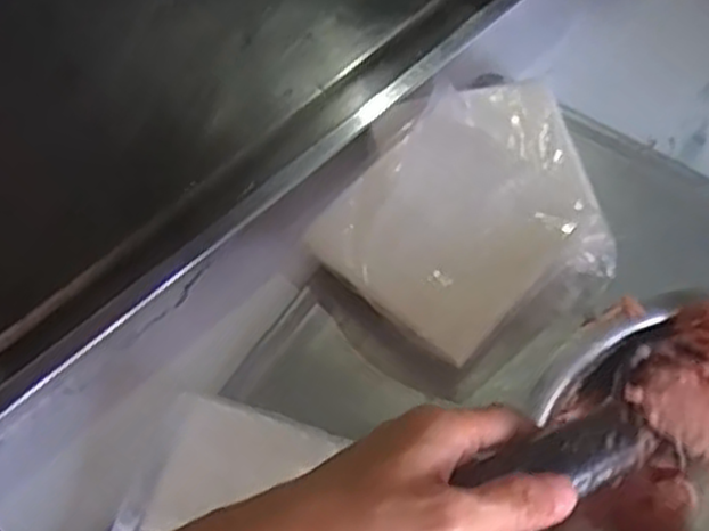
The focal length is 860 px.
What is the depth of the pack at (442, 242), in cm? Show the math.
Endpoints: (555, 99), (362, 300)
Real size ≈ 15.7 cm
Size in pixels = √((555 - 362)² + (300 - 99)²) = 279 px
Distance from the camera = focal length × real size / size in pixels = 860 × 15.7 / 279 = 48.4 cm
